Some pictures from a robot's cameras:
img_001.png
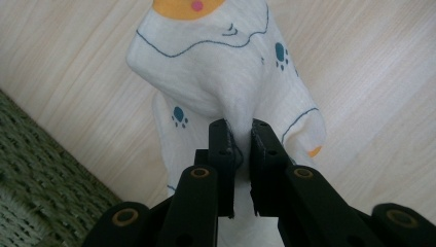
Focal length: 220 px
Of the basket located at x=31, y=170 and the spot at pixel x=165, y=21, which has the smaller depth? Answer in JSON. {"answer": "spot at pixel x=165, y=21"}
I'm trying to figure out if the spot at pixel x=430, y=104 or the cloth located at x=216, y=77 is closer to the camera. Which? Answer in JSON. {"answer": "cloth located at x=216, y=77"}
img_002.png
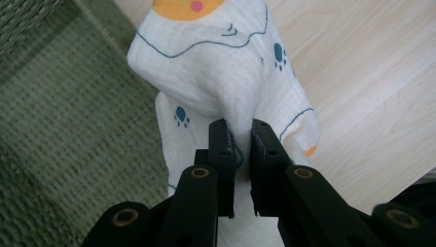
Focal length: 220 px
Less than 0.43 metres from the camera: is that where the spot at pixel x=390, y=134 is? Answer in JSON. {"answer": true}
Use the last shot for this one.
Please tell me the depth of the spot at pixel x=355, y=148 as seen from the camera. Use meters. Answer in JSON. {"answer_m": 0.289}
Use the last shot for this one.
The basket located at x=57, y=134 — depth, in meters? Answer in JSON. {"answer_m": 0.317}
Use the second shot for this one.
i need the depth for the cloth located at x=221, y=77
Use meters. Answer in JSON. {"answer_m": 0.084}
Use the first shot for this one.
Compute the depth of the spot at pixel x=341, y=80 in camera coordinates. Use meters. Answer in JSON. {"answer_m": 0.194}
